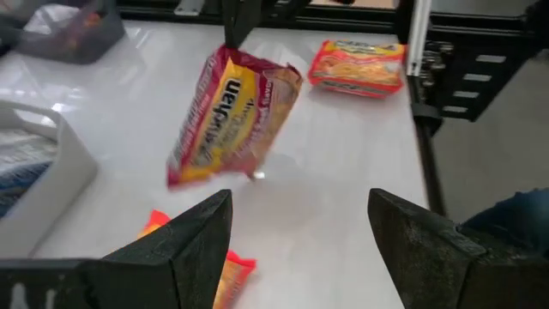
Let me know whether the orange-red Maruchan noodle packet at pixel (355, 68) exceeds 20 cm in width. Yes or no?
no
